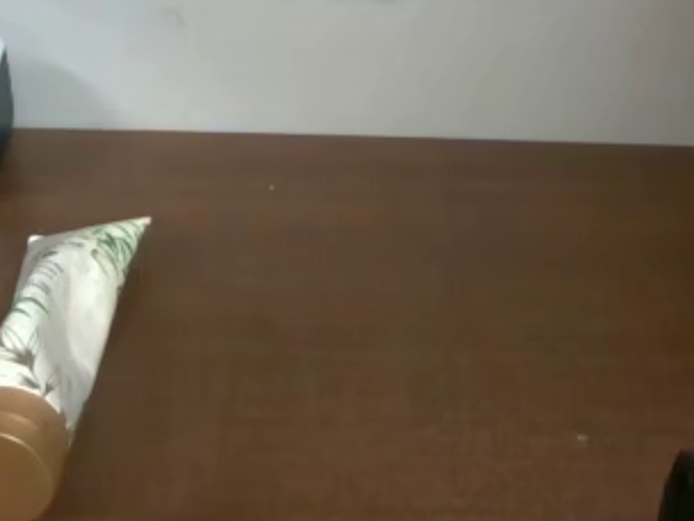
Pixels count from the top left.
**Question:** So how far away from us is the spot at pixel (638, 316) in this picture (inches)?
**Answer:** The camera sees the spot at pixel (638, 316) at a depth of 17.3 in.

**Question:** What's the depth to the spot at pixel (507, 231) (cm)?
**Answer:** The distance between the lens and the spot at pixel (507, 231) is 51.2 cm.

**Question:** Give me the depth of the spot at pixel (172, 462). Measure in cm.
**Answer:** In this image, the depth of the spot at pixel (172, 462) is roughly 31.7 cm.

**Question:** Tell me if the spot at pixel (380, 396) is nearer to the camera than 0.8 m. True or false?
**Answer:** True

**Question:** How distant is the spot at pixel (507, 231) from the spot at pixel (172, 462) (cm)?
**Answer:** distance from the spot at pixel (172, 462) to the spot at pixel (507, 231) is roughly 28.7 cm

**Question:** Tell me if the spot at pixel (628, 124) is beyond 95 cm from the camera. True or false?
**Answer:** False

